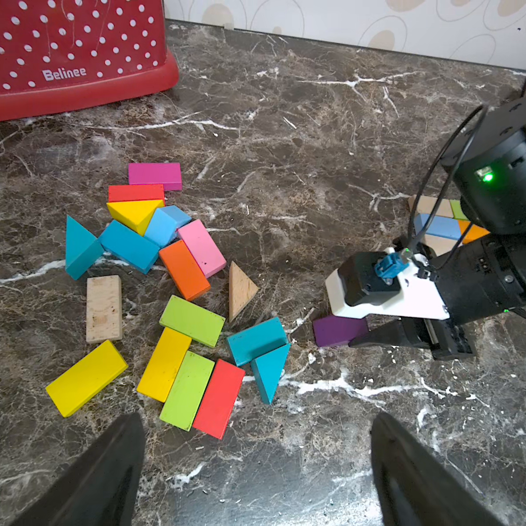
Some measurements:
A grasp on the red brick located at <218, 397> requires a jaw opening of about 3 cm.
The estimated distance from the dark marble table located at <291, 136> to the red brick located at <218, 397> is 35 cm.
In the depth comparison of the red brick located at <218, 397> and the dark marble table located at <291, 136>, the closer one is the red brick.
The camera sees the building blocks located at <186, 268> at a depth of 32 cm.
